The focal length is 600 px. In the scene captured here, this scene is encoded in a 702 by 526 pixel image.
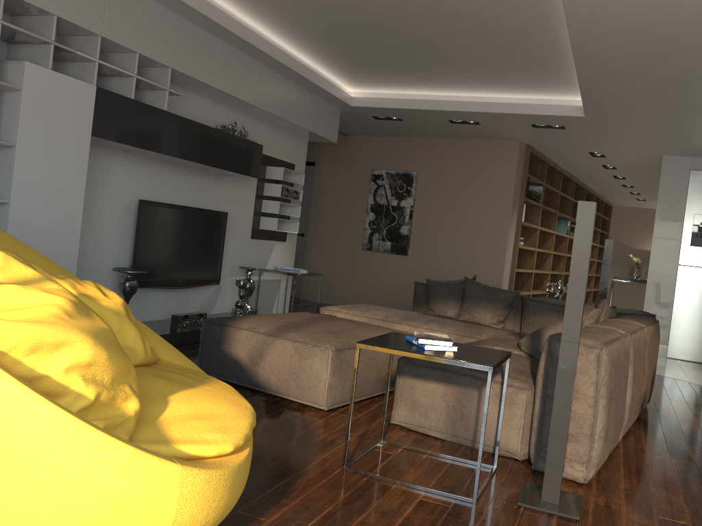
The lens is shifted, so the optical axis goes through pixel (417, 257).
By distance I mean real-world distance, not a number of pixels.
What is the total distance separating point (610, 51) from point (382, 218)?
4806mm

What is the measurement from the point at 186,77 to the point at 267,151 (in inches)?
69.6

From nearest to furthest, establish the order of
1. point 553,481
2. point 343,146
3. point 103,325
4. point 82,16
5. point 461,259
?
point 103,325
point 553,481
point 82,16
point 461,259
point 343,146

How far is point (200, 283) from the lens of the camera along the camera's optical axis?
17.8ft

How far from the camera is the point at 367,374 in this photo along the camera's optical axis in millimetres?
3657

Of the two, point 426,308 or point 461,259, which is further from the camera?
point 461,259

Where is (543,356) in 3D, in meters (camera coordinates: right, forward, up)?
(0.61, 2.90, -0.48)

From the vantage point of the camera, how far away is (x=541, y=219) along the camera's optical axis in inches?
381

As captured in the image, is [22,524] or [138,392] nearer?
[22,524]

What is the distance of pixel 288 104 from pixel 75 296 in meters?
4.57

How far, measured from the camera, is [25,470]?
4.09ft

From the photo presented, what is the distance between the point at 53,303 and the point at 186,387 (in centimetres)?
59

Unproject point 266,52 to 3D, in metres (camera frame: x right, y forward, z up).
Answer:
(-1.30, 5.19, 1.76)

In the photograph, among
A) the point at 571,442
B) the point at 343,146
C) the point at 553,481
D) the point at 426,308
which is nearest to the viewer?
the point at 553,481

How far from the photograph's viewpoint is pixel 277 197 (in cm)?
654

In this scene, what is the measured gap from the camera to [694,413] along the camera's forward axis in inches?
179

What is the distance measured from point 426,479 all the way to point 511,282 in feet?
17.9

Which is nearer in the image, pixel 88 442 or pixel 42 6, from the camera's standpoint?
pixel 88 442

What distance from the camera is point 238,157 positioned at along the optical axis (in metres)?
5.35

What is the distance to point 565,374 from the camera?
2.48 metres

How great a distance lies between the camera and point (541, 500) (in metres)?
2.50

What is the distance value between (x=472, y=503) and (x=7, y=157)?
10.3ft

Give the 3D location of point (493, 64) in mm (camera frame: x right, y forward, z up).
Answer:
(680, 5337, 1709)
